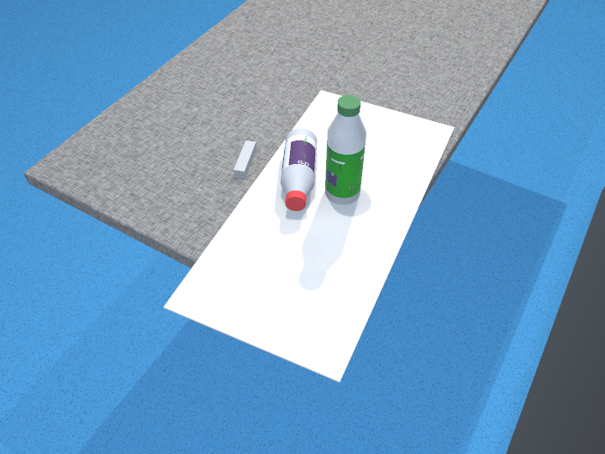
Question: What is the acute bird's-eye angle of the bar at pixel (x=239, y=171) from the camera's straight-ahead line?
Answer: About 12°.

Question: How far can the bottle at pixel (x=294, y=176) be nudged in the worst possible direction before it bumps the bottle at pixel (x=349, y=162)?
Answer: About 16 millimeters.

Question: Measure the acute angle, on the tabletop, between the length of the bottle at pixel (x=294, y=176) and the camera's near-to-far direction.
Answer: About 3°.

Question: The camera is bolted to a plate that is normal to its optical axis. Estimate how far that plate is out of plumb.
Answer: About 50°.

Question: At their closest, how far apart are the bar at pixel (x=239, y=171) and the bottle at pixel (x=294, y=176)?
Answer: About 50 millimeters.

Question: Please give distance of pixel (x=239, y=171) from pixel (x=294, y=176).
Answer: About 105 millimeters.

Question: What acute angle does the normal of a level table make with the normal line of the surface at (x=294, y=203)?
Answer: About 90°.

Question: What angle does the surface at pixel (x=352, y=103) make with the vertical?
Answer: About 89°.

